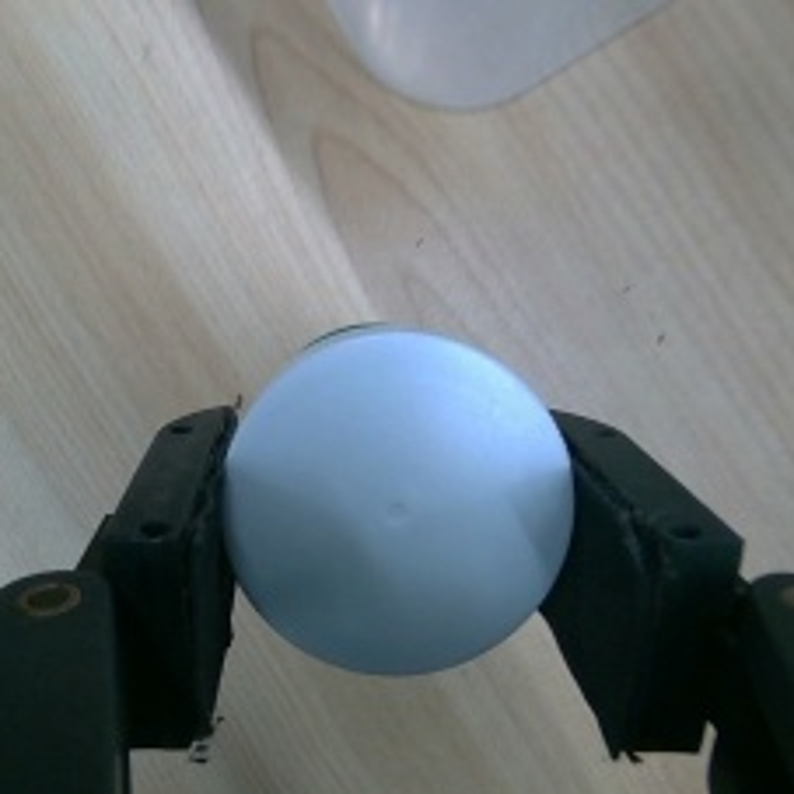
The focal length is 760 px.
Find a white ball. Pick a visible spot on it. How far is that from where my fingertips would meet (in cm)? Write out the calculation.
Where the fingertips would meet: pixel (377, 463), depth ≈ 11.2 cm
White ball: pixel (397, 463), depth ≈ 8.4 cm
Forward = object depth − fingertip depth = 8.4 − 11.2 = -2.8 cm
Right of the fingertips ≈ 0.0 cm
Down from the fingertips ≈ -0.2 cm
Distance = √(forward² + right² + down²) = √((-2.8)² + 0.0² + (-0.2)²) = 2.8 cm
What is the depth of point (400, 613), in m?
0.09
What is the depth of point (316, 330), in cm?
18.0
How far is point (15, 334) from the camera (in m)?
0.18
